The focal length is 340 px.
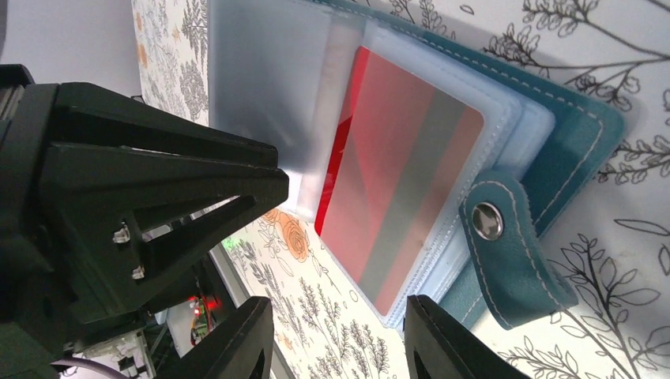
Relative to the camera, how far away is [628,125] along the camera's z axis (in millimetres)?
72

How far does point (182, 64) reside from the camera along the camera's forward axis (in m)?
0.306

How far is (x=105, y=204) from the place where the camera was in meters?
0.096

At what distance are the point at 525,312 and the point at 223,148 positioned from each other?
11.8cm

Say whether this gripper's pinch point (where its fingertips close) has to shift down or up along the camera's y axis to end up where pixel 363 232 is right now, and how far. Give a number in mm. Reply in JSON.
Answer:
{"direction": "up", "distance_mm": 19}

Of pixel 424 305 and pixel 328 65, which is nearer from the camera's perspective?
pixel 424 305

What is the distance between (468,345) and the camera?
0.206 feet

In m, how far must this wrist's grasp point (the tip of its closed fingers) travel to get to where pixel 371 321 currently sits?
0.076

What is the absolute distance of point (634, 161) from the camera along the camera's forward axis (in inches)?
2.88

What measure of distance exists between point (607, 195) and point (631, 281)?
21mm

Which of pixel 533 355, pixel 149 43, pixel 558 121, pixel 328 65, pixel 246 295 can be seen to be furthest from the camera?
pixel 149 43

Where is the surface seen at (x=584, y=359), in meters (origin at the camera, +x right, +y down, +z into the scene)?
(0.067, 0.045, 0.091)

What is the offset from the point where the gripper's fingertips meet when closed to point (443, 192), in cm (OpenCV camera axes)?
(2.9, -3.4, 0.2)

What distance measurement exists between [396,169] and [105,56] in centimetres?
52.8

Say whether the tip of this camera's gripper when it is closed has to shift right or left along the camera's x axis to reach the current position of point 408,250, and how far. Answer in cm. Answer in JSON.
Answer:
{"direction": "right", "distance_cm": 2.2}

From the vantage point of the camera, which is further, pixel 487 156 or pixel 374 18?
pixel 374 18

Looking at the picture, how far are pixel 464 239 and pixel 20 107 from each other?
0.142m

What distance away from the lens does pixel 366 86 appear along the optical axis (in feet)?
0.370

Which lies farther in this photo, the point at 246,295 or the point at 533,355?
the point at 246,295

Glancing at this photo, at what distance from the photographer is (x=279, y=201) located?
144 millimetres

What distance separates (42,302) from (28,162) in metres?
0.039

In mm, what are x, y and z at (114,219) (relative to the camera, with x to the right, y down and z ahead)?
(-67, 8, 102)

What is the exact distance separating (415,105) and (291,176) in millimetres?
77

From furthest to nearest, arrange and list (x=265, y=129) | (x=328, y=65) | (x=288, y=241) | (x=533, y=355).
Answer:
(x=288, y=241), (x=265, y=129), (x=328, y=65), (x=533, y=355)

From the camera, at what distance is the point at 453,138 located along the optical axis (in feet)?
0.297

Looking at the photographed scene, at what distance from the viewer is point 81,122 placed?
11.4 cm

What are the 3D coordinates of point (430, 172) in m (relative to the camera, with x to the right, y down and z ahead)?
(0.027, -0.006, 0.099)
